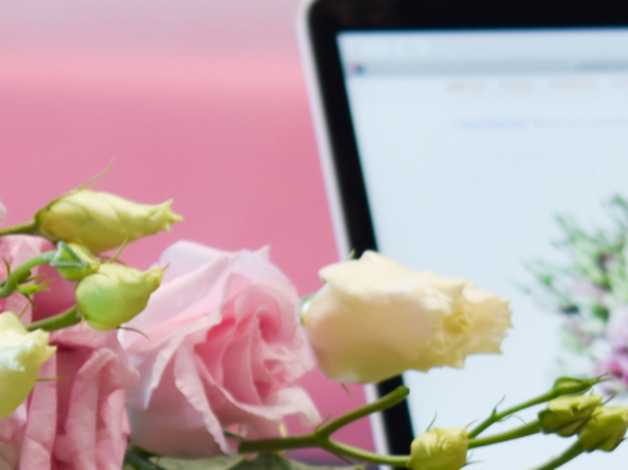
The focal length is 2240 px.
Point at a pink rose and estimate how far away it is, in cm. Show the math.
Location: (216, 353)
Endpoints: (191, 455), (241, 254)
Size in the image = sqrt((241 - 191)^2 + (455 - 254)^2) = 207 px
Physical size: about 4.0 cm
Depth = focal length * physical size / size in the image = 2240 * 4.0 / 207 = 43.3 cm
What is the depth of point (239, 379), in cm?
43.5
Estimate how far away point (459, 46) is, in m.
0.595
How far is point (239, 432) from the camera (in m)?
0.440
